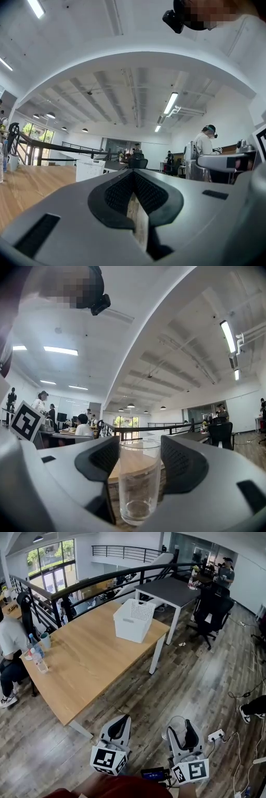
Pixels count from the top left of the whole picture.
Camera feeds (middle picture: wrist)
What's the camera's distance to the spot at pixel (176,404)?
It's about 6.07 metres away.
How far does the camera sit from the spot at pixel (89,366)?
Depth: 3.68 metres.
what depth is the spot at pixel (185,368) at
It's roughly 3.24 metres from the lens.
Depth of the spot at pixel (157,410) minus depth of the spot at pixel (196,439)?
6.41 metres more distance.
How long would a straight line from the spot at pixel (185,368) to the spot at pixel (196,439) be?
3.34 metres
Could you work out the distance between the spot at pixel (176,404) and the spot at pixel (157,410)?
That's roughly 2.07 metres.
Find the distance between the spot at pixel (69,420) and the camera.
4.33 metres from the camera.
